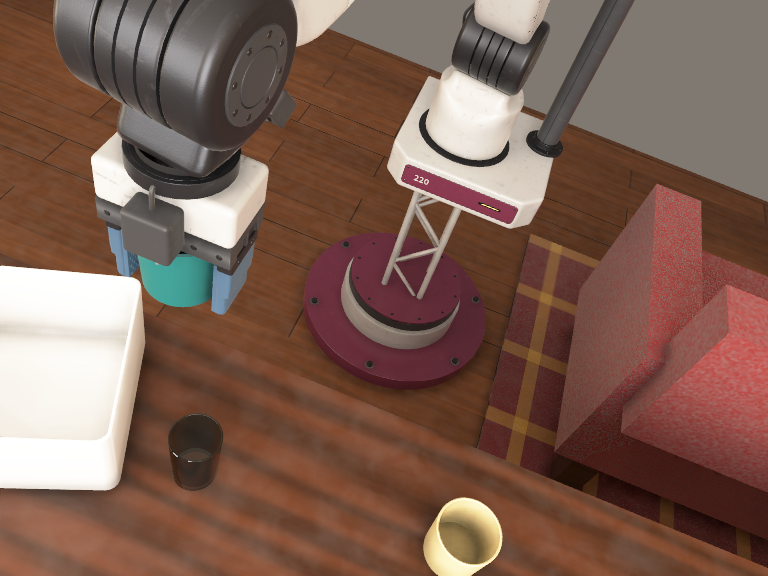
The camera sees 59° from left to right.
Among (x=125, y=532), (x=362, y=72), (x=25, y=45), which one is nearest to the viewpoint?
(x=125, y=532)

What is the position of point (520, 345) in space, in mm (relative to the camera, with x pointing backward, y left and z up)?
(-2067, -419, -177)

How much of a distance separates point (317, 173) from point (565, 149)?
3.606ft

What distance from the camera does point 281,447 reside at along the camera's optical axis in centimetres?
86.8

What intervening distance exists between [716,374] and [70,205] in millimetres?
1793

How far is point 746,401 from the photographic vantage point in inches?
48.67

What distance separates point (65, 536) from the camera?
29.34 inches

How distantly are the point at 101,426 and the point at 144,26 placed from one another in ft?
2.091

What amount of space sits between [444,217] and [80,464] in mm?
1794

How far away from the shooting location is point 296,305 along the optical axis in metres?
1.989

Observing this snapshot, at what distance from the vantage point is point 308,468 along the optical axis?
0.859 meters

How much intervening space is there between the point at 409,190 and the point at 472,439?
0.973m

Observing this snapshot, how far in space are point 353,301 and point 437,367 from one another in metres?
0.303

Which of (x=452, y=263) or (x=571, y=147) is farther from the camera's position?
(x=571, y=147)

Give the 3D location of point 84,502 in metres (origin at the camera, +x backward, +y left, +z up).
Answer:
(-0.772, 0.344, -0.246)

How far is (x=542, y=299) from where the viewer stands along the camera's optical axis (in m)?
2.211

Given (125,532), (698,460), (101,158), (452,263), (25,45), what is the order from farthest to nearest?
(25,45) → (452,263) → (698,460) → (125,532) → (101,158)

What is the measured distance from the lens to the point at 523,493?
2.973 ft

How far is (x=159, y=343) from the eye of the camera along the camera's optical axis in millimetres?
921

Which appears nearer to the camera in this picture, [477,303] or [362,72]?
[477,303]

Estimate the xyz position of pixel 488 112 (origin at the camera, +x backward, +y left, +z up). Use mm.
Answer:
(-1384, -215, 361)

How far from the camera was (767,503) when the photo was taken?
60.92 inches

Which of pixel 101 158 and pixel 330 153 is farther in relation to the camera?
pixel 330 153
